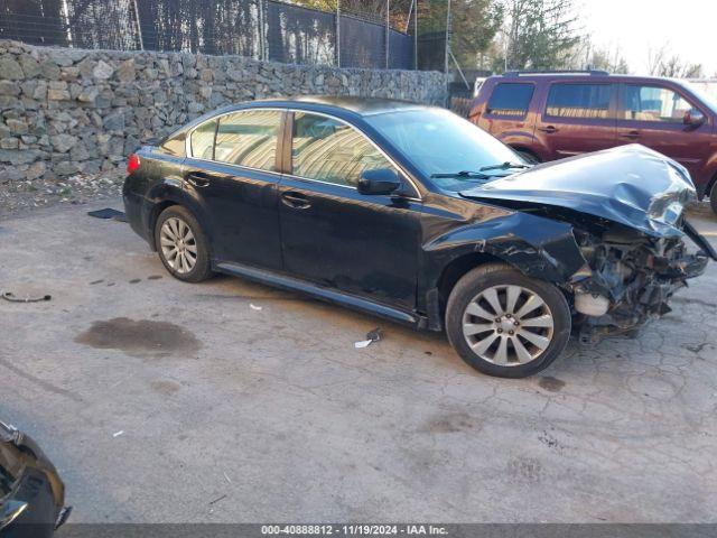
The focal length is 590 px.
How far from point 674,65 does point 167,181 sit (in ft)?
116

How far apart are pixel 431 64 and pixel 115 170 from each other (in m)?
16.0

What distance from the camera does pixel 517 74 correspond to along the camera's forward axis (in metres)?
9.18

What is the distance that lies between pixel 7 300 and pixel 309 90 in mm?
11127

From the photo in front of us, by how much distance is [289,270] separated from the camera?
15.8 feet

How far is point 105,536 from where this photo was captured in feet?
8.50

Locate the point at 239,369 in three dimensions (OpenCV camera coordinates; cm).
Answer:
(-81, 68, 405)

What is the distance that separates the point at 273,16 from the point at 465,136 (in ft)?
34.5

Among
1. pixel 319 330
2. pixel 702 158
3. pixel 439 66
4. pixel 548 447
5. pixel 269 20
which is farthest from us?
pixel 439 66

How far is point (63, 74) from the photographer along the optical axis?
9219mm

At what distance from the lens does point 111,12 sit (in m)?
10.3

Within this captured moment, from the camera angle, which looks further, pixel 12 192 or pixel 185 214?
pixel 12 192

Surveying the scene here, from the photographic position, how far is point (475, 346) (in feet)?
12.8

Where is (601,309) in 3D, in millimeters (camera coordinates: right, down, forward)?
(1481, 250, 3623)

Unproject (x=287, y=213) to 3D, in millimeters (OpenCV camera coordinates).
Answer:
(-557, -434, 4645)

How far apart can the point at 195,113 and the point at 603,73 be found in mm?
7441

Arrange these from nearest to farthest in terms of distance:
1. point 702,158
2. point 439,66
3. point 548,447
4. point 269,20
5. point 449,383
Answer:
1. point 548,447
2. point 449,383
3. point 702,158
4. point 269,20
5. point 439,66

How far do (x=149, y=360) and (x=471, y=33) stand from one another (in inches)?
1056

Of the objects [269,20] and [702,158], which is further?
[269,20]

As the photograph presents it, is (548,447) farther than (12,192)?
No

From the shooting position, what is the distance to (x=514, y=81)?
29.9ft

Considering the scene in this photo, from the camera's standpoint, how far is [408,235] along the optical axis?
407 cm

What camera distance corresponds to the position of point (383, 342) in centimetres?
446
